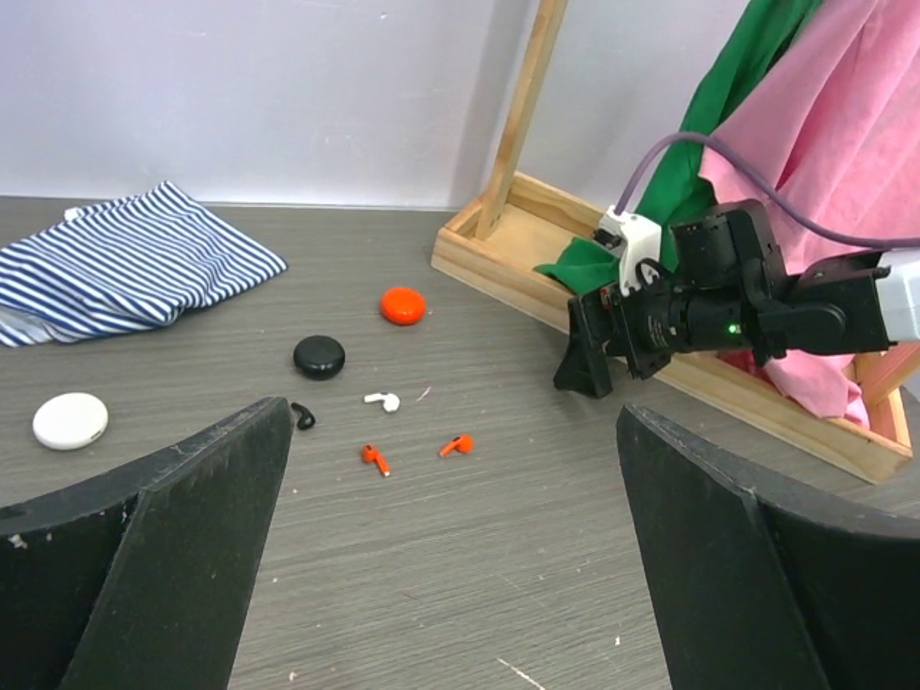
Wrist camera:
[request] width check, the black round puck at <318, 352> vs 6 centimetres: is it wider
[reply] nope
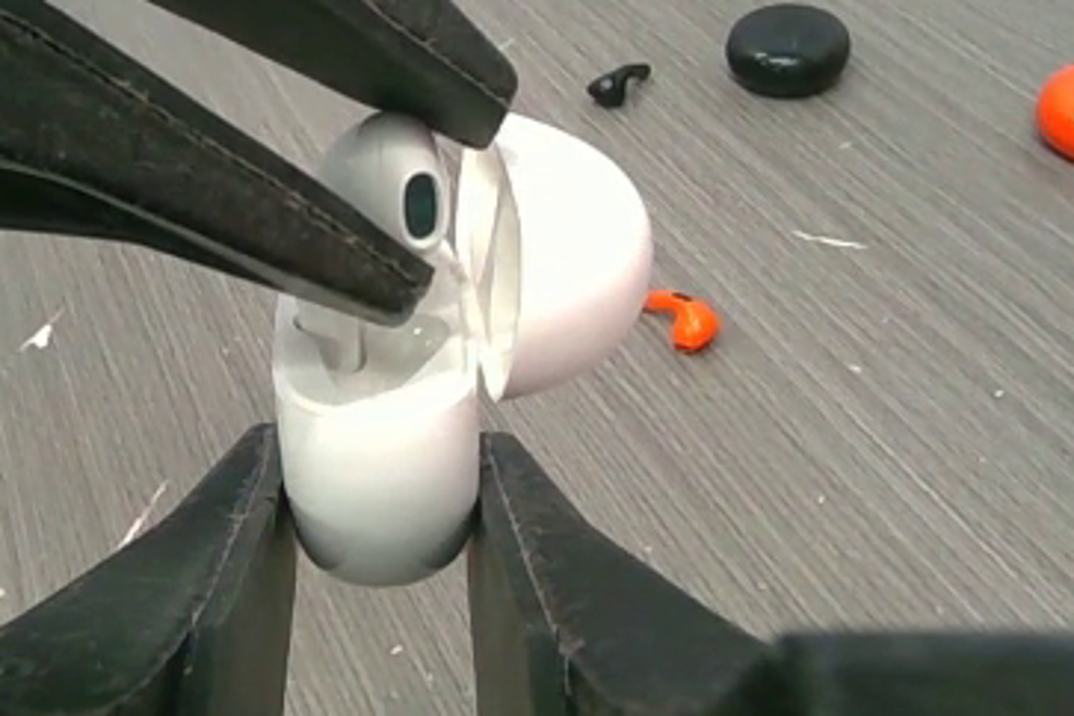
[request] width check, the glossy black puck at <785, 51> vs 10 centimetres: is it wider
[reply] nope
